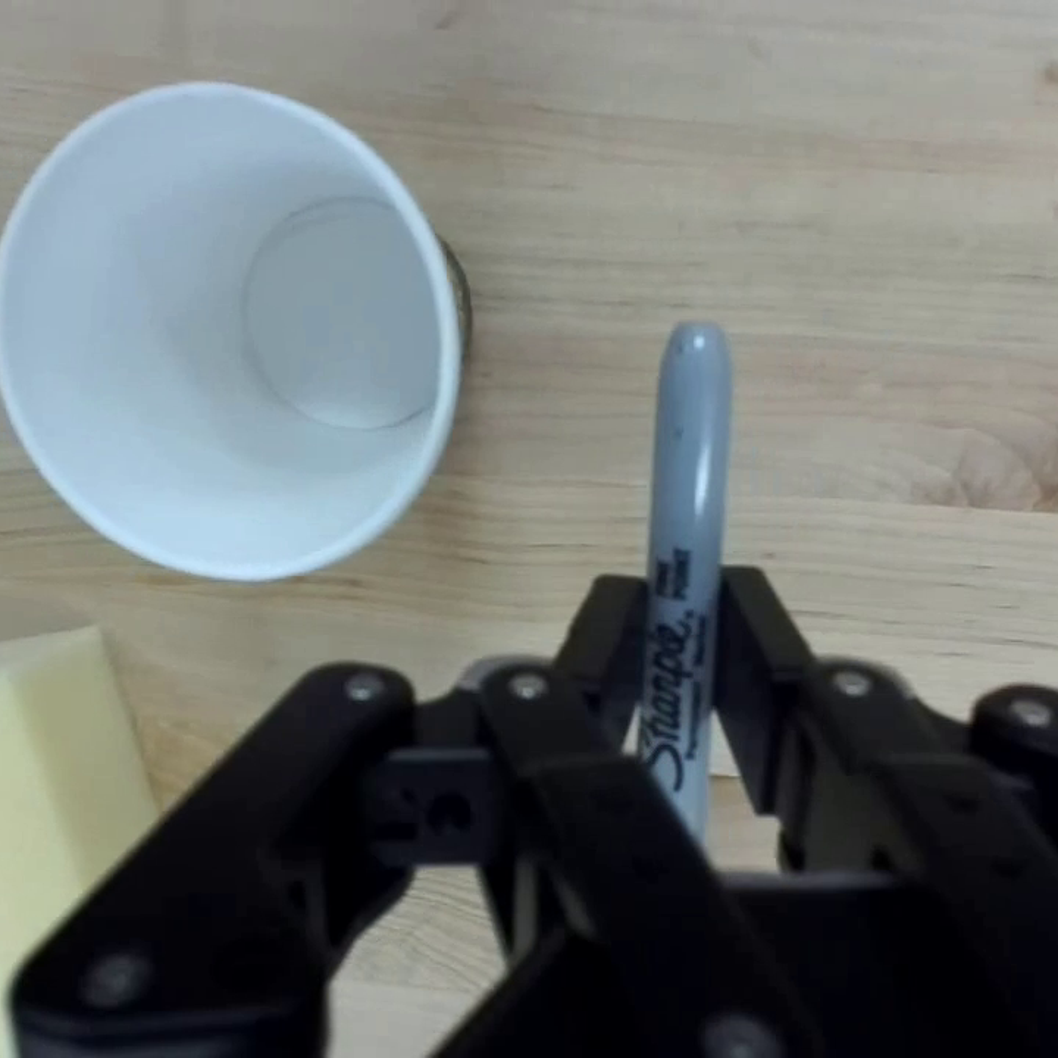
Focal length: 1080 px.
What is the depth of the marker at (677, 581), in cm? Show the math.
Physical span ≈ 1.1 cm
Edges: (647, 579), (718, 584)
Span in pixels = √((718 - 647)² + (584 - 579)²) = 71 px
Depth = focal length · physical span / span in pixels = 1080 · 1.1 / 71 = 16.7 cm
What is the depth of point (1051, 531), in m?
0.288
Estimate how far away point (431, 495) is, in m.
0.309
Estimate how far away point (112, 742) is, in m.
0.330
